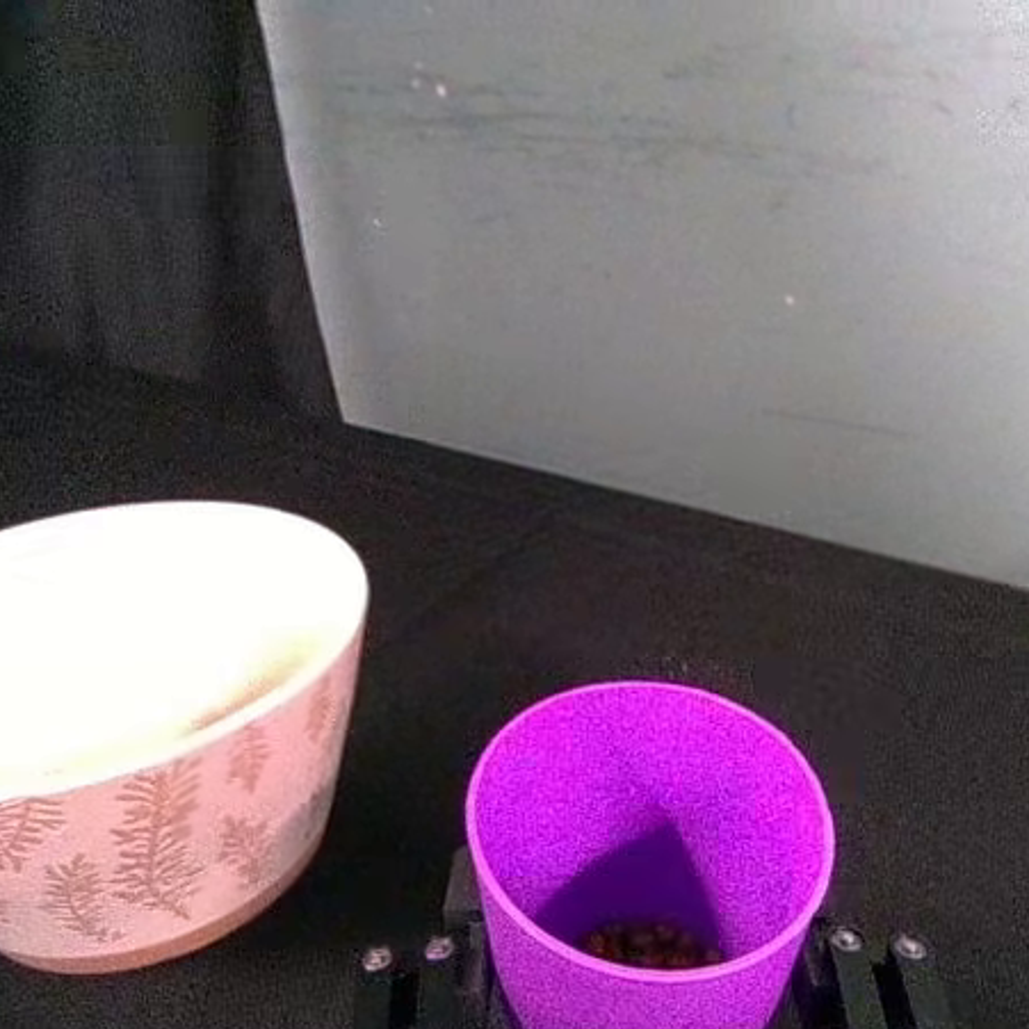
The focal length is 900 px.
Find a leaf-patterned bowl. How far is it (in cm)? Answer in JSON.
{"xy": [119, 824], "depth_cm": 18.0}
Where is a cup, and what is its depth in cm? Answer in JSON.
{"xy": [630, 788], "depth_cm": 15.9}
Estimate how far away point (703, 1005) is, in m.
0.115
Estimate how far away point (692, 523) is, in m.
0.430
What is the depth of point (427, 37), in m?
0.752
